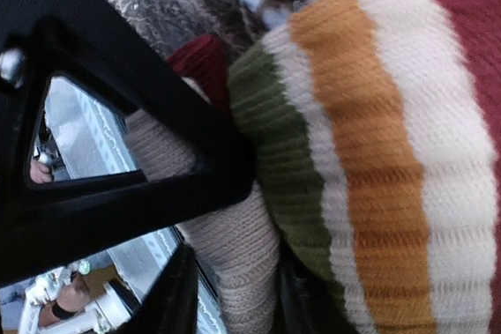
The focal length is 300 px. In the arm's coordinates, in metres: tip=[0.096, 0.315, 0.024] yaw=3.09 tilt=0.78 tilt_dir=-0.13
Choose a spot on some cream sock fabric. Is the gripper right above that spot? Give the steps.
Cream sock fabric: at (235, 239)
Spot straight below the gripper: (238, 248)
Gap right in the image ≈ 0.002 m
Gap up in the image ≈ 0.010 m
Image right, in the arm's axes = (cos(yaw), sin(yaw)) = (cos(3.09), sin(3.09)) = (-0.999, 0.052)
Image up, in the arm's axes = (-sin(yaw), cos(yaw)) = (-0.052, -0.999)
Move = gap right · image right + gap up · image up = 0.002 · (-0.999, 0.052) + 0.010 · (-0.052, -0.999) = (-0.003, -0.010) m
Target = tip + move = (0.096, 0.315) + (-0.003, -0.010) = (0.093, 0.305) m
Length of the move = √((-0.003)² + (-0.010)²) = 0.010 m
Lined up (within 0.02 m)? 0.010 < 0.02, so yes
